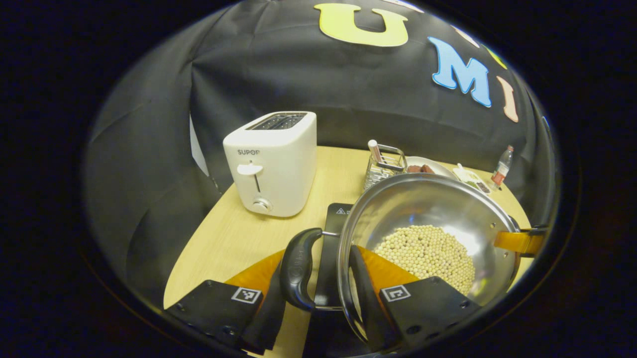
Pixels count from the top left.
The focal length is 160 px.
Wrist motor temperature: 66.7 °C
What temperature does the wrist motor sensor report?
The wrist motor sensor reports 66.7 °C.
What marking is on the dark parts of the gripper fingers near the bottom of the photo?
Black and white square tags
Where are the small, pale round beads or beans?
They are in the shiny metal pan.
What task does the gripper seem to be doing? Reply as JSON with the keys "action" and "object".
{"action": "gripping or handling", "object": "metal pan"}
14 in — is the steel pot located at (432, 214) closer than that to the camera? (yes/no)
yes
From the camera, how far is the white toaster located at (271, 161), in inches? Answer in a sentence.
The distance between the lens and the white toaster located at (271, 161) is 8.7 in.
